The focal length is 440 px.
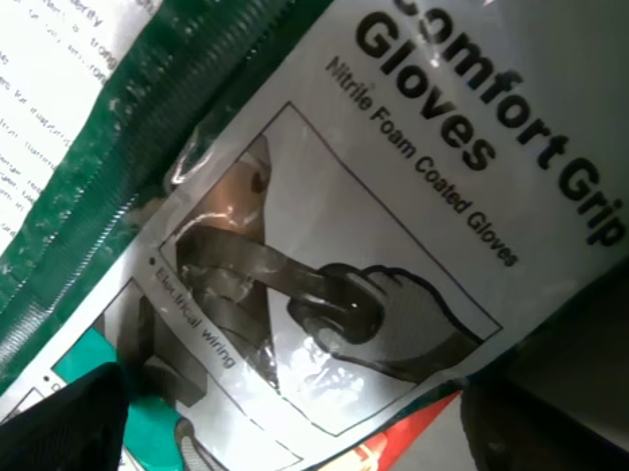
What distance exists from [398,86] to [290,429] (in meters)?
0.07

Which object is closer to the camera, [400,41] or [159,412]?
[400,41]

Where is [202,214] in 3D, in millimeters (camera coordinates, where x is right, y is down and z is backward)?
(-20, -4, -78)

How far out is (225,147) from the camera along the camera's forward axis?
0.07 meters

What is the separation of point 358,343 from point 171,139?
50 mm

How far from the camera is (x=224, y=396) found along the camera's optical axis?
0.09 m

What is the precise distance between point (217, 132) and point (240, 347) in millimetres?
41

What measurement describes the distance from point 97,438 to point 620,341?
10.1 cm

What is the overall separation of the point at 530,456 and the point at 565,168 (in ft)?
0.15

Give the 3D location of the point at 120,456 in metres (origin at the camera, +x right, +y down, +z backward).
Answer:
(-0.043, 0.050, -0.095)

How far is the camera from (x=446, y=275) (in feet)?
0.25

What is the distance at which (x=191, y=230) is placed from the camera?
0.08 meters

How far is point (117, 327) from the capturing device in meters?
0.09

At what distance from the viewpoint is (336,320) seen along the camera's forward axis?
8.0 centimetres

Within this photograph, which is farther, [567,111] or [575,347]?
[575,347]

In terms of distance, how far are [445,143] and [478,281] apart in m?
0.02

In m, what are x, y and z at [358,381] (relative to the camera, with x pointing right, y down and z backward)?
(0.008, 0.028, -0.084)

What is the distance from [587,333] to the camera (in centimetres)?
8.4

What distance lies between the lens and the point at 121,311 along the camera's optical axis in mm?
88

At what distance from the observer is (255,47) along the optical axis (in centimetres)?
6.8

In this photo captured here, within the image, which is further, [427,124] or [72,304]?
[72,304]
